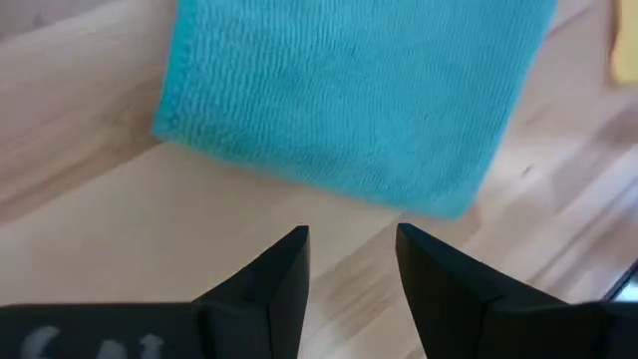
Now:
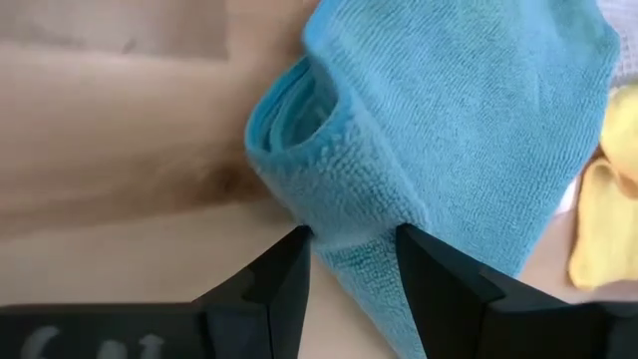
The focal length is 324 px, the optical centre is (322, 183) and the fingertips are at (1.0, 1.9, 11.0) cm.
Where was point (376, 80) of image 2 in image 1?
out of view
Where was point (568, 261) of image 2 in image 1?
[610, 58]
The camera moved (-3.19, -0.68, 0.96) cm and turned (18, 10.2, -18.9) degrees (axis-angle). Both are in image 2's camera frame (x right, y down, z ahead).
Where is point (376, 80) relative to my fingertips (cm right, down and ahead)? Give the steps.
In image 1: out of view, so can't triangulate
Depth ≈ 12.0 cm
Right of the camera = (x - centre x) × depth / focal length = (376 - 322) × 12.0 / 324 = 2.0 cm
Down from the camera = (y - centre y) × depth / focal length = (80 - 183) × 12.0 / 324 = -3.8 cm
From the fingertips = (right, down, depth) - fingertips = (2.0, -3.8, 12.0) - (1.0, 1.9, 11.0) = (1.0, -5.7, 1.0) cm
If I closed now, would that point be between the fingertips? no
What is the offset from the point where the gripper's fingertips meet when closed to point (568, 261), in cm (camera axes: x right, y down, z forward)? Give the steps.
In image 1: (610, 58)
Lens distortion: small
Corrected for the turn = (610, 58) rotated by (-18, -10.2, 18.9) degrees = (521, 247)
Shift in x = 521 - 568 = -47 px
Pixels from centre = 521 - 322 = 199 px
Depth = (focal length × move right - pixels from centre × move ahead) / shift = (324 × (-3.19) - 199 × 0.96) / (-47) = (-1033.56 - 191.04) / (-47) = -1224.6 / (-47) = 26.1 cm
Right of the camera ≈ 20.2 cm
Down from the camera ≈ 6.4 cm
From the fingertips = (right, down, depth) - fingertips = (20.2, 6.4, 26.1) - (1.0, 1.9, 11.0) = (19.2, 4.5, 15.1) cm
If I closed now, would that point be between the fingertips? no
